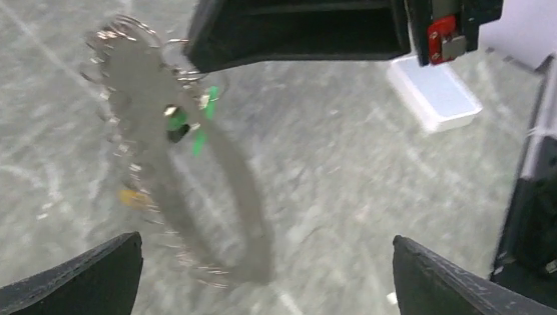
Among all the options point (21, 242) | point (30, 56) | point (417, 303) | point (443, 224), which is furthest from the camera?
point (30, 56)

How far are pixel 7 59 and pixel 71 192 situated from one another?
18.7 cm

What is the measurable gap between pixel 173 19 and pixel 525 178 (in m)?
0.452

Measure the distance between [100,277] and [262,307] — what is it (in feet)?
0.805

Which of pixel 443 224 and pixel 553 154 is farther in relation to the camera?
pixel 553 154

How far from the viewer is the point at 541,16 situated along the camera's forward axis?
2.040ft

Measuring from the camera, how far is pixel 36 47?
0.479 metres

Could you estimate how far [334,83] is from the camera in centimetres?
52.3

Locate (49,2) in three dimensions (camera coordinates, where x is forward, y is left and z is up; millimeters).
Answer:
(529, 272, 183)

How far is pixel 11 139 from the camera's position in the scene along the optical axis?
0.401 m

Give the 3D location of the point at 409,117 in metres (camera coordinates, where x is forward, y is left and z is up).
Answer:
(0.508, -0.153, 0.046)

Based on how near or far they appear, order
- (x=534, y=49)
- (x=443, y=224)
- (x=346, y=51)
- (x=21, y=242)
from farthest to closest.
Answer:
(x=534, y=49) > (x=443, y=224) > (x=21, y=242) > (x=346, y=51)

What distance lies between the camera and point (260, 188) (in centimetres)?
41.1

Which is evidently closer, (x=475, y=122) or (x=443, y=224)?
(x=443, y=224)

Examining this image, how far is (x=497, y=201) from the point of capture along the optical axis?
0.451 meters

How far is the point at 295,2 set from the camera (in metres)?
0.138

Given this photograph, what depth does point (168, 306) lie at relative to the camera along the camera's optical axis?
329mm

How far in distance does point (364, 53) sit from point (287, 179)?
0.284 meters

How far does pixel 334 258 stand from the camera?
1.240ft

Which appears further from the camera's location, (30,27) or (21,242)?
(30,27)

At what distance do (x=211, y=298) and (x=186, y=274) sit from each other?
29 millimetres

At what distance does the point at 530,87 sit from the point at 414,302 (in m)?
0.575

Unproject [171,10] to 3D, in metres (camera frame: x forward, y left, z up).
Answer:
(0.558, 0.133, 0.183)
